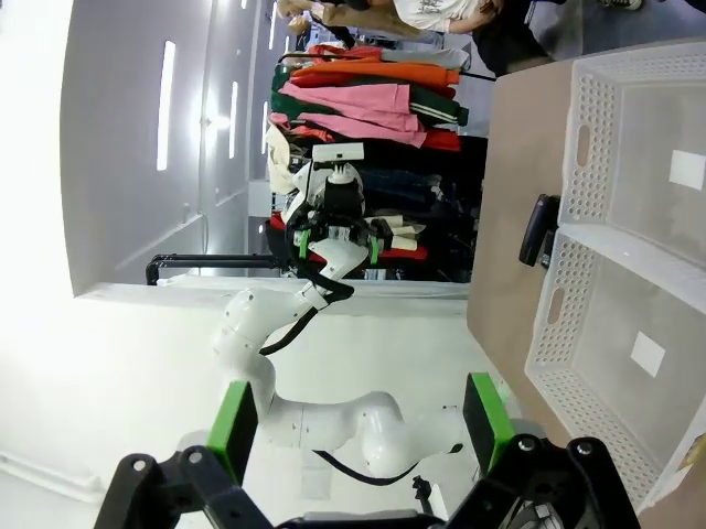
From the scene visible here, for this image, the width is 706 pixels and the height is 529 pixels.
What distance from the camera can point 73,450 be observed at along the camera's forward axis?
83.89 inches

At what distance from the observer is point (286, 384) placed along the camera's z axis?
6.635 ft

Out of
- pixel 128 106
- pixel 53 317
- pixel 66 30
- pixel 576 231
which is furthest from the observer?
pixel 128 106

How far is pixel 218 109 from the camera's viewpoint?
4155mm

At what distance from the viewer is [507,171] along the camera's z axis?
74.3 cm

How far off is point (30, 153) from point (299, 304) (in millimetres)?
1857

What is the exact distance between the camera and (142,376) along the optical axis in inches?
76.80

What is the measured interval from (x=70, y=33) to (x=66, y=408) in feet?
7.296

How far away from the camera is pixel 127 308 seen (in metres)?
1.829

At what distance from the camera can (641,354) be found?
370mm

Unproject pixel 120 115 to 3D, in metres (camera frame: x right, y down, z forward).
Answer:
(-1.495, -1.000, 2.127)

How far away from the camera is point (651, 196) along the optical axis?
359 millimetres

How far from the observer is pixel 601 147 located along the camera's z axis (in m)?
0.414

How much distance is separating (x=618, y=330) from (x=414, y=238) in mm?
1622

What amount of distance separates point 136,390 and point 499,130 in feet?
7.190

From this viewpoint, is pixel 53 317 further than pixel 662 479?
Yes

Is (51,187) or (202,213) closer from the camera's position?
(51,187)

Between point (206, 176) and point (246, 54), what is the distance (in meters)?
2.308

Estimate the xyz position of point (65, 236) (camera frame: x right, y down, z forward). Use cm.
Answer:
(-150.0, -18.1, 169.9)

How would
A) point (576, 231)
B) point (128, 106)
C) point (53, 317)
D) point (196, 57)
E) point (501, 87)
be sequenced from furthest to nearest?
point (196, 57) → point (128, 106) → point (53, 317) → point (501, 87) → point (576, 231)

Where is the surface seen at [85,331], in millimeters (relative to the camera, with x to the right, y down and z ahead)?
(-1490, 332, 1858)

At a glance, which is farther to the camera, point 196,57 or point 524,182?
point 196,57

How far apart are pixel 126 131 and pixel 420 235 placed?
2.009 metres
